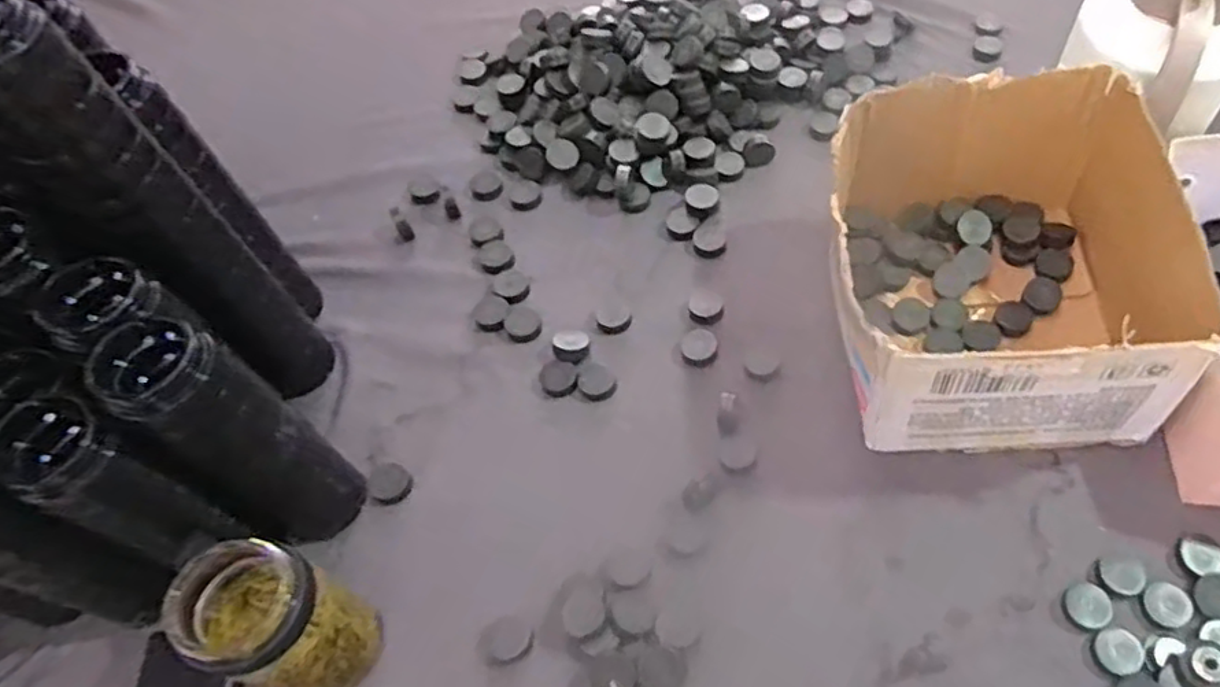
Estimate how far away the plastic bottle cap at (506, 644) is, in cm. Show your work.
Edges: (478, 641), (535, 641)
Actual size ≈ 4.1 cm
Size in pixels = 535 − 478 = 57 px
Focal length ≈ 760 px
Distance from the camera = focal length × actual size / size in pixels = 760 × 4.1 / 57 = 54.7 cm
